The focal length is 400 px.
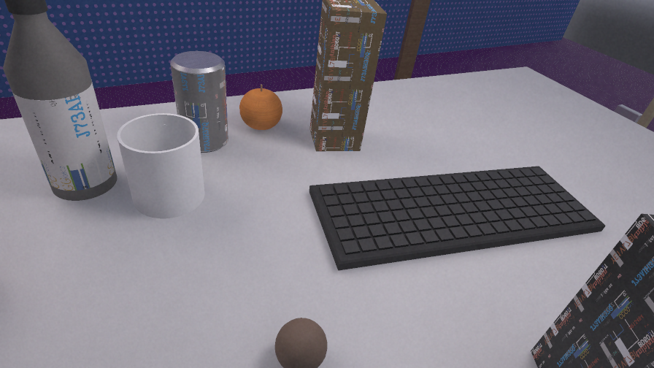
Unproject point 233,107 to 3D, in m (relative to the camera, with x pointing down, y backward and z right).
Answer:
(-0.127, -0.667, -0.155)

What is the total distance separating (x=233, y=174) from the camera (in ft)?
1.725

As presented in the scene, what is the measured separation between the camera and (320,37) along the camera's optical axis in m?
0.540

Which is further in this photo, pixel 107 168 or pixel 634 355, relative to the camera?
pixel 107 168

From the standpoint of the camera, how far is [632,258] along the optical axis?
267 mm

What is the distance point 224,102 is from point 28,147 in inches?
10.28

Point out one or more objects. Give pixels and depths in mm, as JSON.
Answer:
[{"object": "can", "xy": [202, 96], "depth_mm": 501}, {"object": "bottle", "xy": [58, 104], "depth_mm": 387}, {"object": "mug", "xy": [165, 171], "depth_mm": 412}, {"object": "ball", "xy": [301, 344], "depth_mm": 307}]

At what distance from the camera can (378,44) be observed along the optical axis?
0.504 m

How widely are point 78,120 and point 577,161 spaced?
2.323 feet

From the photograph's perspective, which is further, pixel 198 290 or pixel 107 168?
pixel 107 168

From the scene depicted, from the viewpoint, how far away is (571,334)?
0.319 metres

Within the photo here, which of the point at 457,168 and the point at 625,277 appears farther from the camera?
the point at 457,168

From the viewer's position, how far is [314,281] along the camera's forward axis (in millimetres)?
405

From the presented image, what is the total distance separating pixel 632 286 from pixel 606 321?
0.118 ft

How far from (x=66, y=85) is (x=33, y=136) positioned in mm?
74

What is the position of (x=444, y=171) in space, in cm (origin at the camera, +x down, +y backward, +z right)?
(-1.9, -58.8, 17.3)

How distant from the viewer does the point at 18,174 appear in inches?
18.92

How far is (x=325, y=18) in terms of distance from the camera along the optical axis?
1.659 ft
